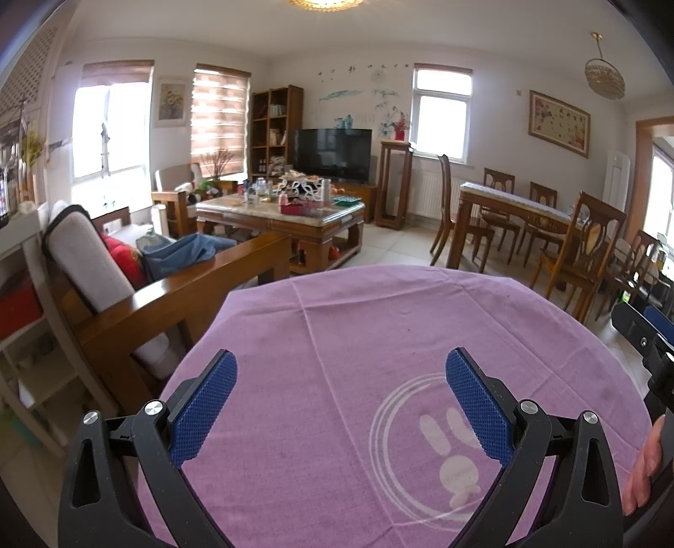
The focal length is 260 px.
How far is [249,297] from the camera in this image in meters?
0.319

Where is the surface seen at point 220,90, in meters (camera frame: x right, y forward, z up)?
(-1.699, 2.726, 2.799)

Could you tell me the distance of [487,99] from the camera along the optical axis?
7.239 feet

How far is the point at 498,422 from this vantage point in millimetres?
62

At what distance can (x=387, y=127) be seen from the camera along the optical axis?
9.726 ft

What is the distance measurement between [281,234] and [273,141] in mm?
3249

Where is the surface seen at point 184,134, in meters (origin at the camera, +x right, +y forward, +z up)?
(-2.001, 2.560, 1.942)

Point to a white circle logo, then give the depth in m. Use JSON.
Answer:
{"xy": [421, 455], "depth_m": 0.153}

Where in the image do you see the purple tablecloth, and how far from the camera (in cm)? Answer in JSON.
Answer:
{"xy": [358, 320], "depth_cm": 29.6}

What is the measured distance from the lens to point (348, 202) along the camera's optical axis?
200.8 cm

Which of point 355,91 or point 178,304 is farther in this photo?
point 355,91

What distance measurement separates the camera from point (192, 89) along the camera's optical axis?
2.334 m

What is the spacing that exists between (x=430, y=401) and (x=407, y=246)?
247.3cm

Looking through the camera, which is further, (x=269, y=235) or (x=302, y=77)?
(x=302, y=77)

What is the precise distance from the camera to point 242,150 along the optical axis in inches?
138.93

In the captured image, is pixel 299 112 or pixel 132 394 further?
pixel 299 112

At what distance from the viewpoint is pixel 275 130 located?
3421 mm

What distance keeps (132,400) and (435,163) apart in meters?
3.507

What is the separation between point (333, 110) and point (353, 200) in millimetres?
2151
